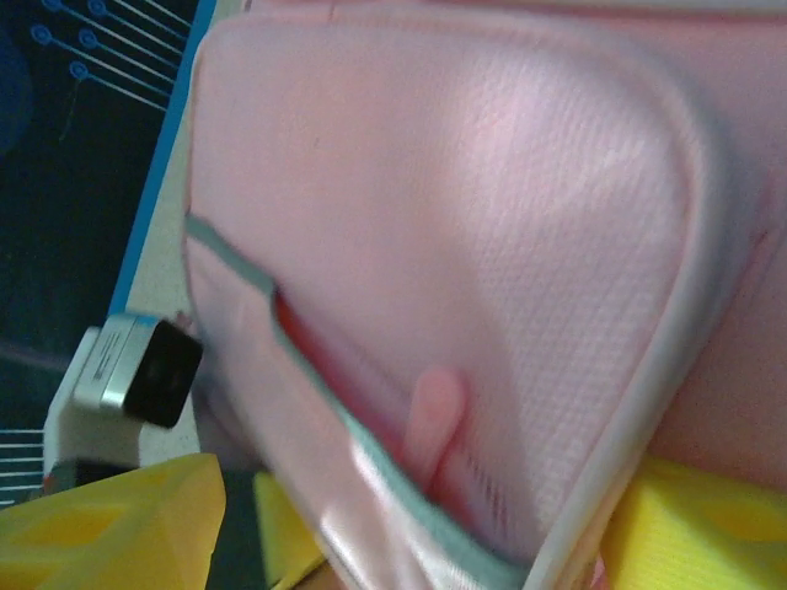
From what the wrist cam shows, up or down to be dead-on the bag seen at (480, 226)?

up

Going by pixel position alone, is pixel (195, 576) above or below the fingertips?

below

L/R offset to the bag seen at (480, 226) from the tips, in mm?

right by 16

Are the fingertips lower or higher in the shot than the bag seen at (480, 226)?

lower

